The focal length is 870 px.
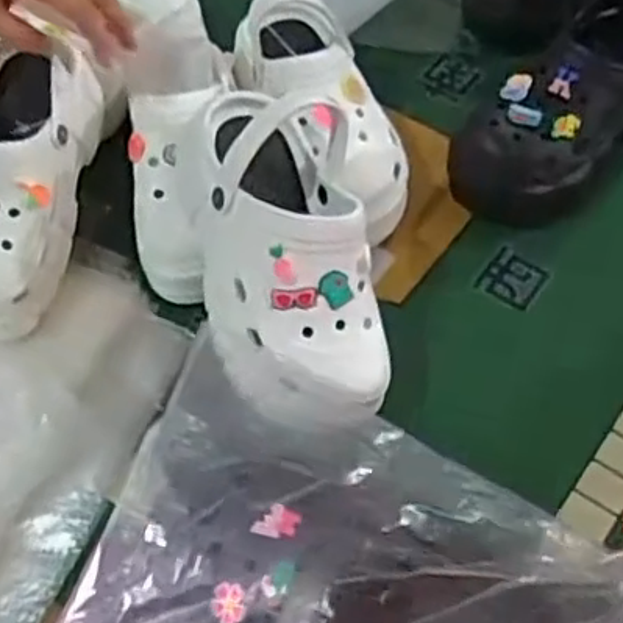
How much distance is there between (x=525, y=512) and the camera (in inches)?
18.95

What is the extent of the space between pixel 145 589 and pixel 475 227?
1.523 feet

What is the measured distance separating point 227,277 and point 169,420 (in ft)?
0.383

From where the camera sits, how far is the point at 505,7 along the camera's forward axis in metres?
0.903

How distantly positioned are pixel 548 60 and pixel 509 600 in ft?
1.775

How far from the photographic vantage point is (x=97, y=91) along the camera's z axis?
781 millimetres

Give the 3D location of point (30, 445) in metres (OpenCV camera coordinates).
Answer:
(-0.205, 0.101, 0.651)

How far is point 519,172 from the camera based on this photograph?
0.767 meters

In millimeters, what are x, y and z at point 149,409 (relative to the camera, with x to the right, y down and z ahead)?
(-129, 81, 704)

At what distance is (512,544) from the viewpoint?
46.2 centimetres

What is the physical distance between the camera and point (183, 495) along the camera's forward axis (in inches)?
19.98

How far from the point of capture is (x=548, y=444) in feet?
2.682

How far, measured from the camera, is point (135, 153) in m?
0.750

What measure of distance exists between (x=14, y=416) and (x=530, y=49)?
614 millimetres

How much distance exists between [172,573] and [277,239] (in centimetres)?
24.4

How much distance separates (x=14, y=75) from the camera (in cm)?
75.5

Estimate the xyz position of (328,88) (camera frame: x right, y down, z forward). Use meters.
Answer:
(0.017, -0.189, 0.776)

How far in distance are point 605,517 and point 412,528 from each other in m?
0.254
